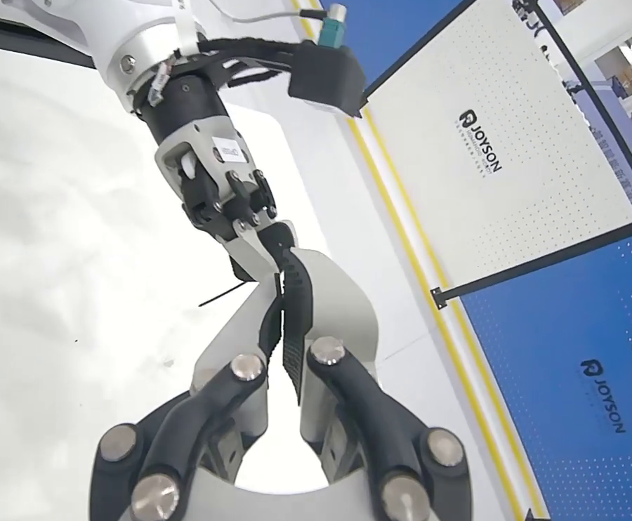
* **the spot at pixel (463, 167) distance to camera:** 1.735 m
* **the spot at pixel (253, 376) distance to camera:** 0.082 m
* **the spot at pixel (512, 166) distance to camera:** 1.633 m
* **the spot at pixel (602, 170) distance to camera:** 1.505 m
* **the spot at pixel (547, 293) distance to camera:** 1.744 m
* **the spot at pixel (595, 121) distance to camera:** 1.540 m
